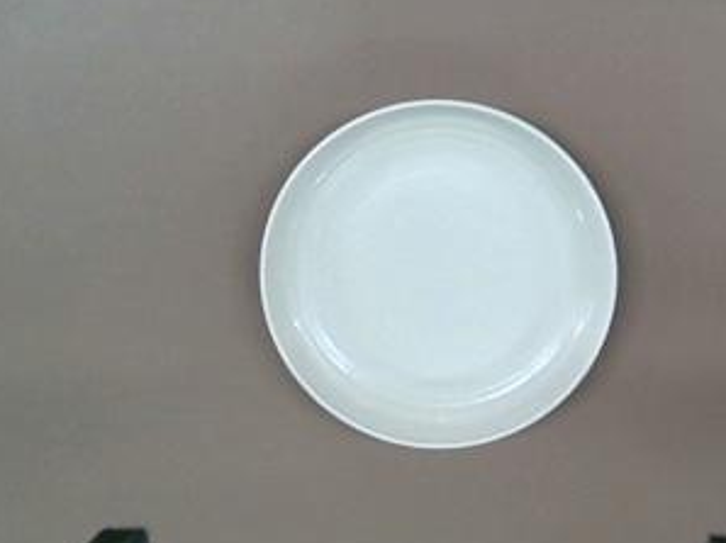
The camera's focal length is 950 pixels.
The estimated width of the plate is 197 mm.
